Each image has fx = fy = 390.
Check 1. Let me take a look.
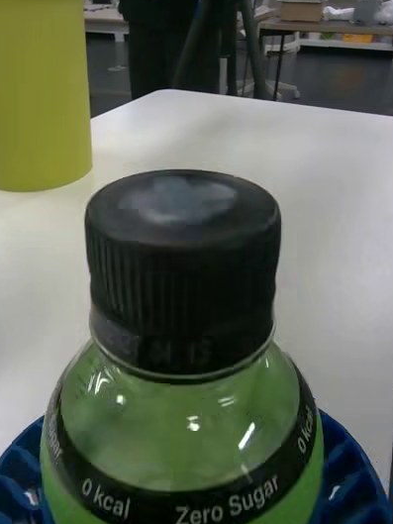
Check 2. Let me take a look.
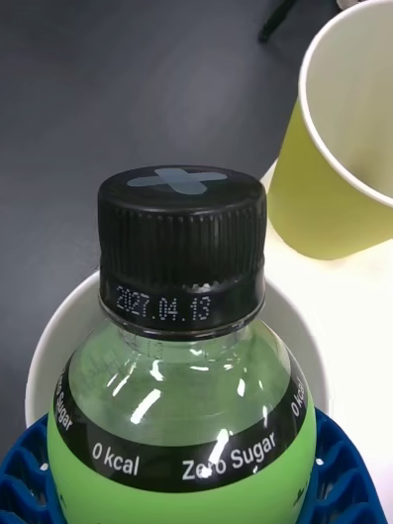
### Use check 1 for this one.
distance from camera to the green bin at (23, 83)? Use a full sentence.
The camera's distance to the green bin at (23, 83) comes out to 0.441 m.

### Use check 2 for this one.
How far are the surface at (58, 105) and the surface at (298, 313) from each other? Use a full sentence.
The actual distance between the surface at (58, 105) and the surface at (298, 313) is close to 1.433 m.

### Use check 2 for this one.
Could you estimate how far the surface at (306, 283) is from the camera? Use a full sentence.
The camera's distance to the surface at (306, 283) comes out to 0.523 m.

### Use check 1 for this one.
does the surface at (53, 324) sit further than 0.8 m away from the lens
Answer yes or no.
No.

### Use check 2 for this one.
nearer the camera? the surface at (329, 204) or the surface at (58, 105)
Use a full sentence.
The surface at (329, 204) and the surface at (58, 105) differ in depth, and the closer of them is the surface at (329, 204).

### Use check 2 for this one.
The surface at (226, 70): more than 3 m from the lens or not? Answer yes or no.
No.

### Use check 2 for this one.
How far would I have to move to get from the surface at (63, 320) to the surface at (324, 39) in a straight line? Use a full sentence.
The surface at (63, 320) and the surface at (324, 39) are 0.324 m apart.

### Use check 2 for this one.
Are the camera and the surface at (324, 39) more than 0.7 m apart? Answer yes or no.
No.

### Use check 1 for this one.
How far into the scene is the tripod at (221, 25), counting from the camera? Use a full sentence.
The image puts the tripod at (221, 25) at a depth of 1.446 m.

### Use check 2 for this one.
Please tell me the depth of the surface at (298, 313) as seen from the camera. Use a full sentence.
The surface at (298, 313) sits 0.280 m from the camera.

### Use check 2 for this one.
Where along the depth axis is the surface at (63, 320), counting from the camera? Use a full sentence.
The surface at (63, 320) is at a depth of 0.272 m.

